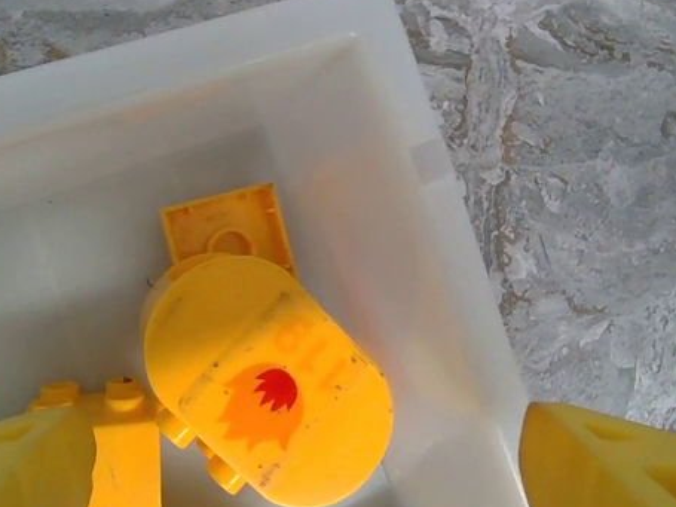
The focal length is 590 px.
Report the depth difference of the spot at (x=529, y=158) with respect to the spot at (x=375, y=136). Roughly is fine.
Answer: ~9 cm
